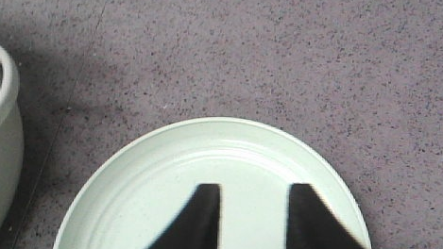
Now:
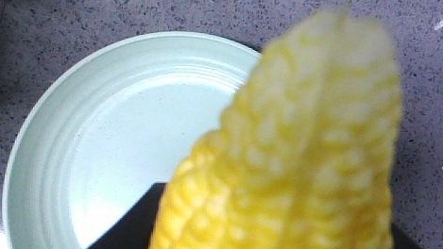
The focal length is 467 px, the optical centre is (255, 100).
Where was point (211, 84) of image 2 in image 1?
[240, 162]
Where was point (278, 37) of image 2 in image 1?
[295, 125]
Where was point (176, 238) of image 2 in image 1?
moved
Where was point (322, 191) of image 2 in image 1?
moved
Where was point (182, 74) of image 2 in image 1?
[214, 155]
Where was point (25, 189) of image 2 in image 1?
out of view
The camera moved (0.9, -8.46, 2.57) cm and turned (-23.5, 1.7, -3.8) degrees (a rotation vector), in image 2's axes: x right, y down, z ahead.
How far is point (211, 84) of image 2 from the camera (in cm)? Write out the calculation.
Same point in image 1: (240, 162)
Lens distortion: small
Corrected for the turn = (240, 162) rotated by (23.5, -1.7, 3.8) degrees = (228, -35)
Parallax in y = -35 - 84 = -119 px
Pixels from centre = -35 - 100 = -135 px
Depth = (focal length * move down - pixels from centre * move ahead) / parallax = (467 * (-8.46) - (-135) * 2.57) / (-119) = (-3950.82 - (-346.95)) / (-119) = -3603.87 / (-119) = 30.3 cm
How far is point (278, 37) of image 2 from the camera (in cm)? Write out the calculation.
Same point in image 1: (295, 125)
Lens distortion: small
Corrected for the turn = (295, 125) rotated by (23.5, -1.7, 3.8) degrees = (288, -71)
Parallax in y = -71 - 37 = -108 px
Pixels from centre = -71 - 100 = -171 px
Depth = (focal length * move down - pixels from centre * move ahead) / parallax = (467 * (-8.46) - (-171) * 2.57) / (-108) = (-3950.82 - (-439.47)) / (-108) = -3511.35 / (-108) = 32.5 cm
